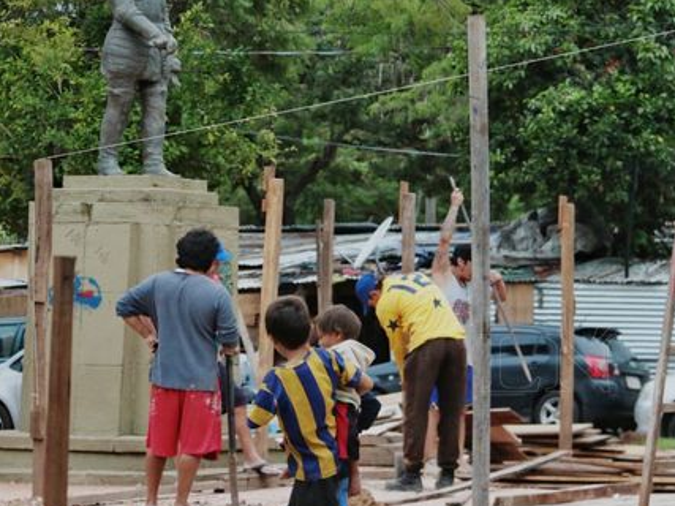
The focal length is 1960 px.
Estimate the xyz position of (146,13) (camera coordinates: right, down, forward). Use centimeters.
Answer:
(-148, -186, 1522)

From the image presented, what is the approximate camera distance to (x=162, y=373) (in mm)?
11556

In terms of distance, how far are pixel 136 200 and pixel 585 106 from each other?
1500 cm

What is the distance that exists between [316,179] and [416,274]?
26250 mm

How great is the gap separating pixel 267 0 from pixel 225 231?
15690 millimetres

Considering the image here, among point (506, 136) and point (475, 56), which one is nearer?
point (475, 56)

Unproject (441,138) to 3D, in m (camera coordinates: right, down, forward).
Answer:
(1.88, -2.06, 35.24)

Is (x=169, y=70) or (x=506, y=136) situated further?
(x=506, y=136)

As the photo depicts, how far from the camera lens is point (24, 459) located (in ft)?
49.9

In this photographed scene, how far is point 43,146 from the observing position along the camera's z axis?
26.7m

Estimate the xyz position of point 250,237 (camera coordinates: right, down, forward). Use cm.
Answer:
(-153, -26, 3450)

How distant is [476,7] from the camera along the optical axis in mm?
30454

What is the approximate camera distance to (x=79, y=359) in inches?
596

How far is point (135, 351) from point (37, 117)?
1202cm

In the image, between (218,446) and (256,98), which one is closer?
(218,446)

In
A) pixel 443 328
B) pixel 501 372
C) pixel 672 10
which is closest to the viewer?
pixel 443 328

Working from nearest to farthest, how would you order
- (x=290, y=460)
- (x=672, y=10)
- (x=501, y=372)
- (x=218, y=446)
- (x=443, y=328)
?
(x=290, y=460)
(x=218, y=446)
(x=443, y=328)
(x=501, y=372)
(x=672, y=10)

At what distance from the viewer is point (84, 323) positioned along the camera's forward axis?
49.4ft

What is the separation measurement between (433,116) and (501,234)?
2.48 m

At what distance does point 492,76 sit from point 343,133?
8293 mm

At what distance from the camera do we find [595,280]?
30.4m

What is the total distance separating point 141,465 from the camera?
48.3 ft

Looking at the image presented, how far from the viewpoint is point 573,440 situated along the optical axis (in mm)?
16686
